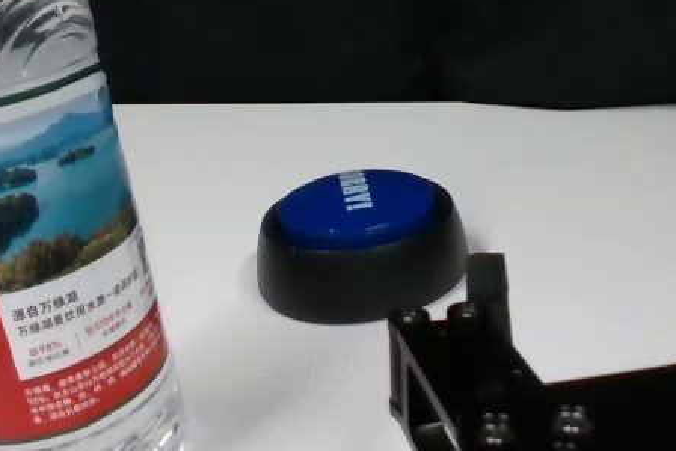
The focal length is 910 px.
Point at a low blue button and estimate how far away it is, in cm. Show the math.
Position in the image: (356, 208)
Edges: (278, 210), (435, 210)
Size in pixels = 435 - 278 = 157 px
Physical size ~ 6.4 cm
Depth = focal length * physical size / size in pixels = 910 * 6.4 / 157 = 37.1 cm
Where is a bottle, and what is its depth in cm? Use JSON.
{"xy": [73, 388], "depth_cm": 23.7}
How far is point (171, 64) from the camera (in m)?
0.63
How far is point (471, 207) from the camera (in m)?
0.44
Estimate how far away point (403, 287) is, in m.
0.35
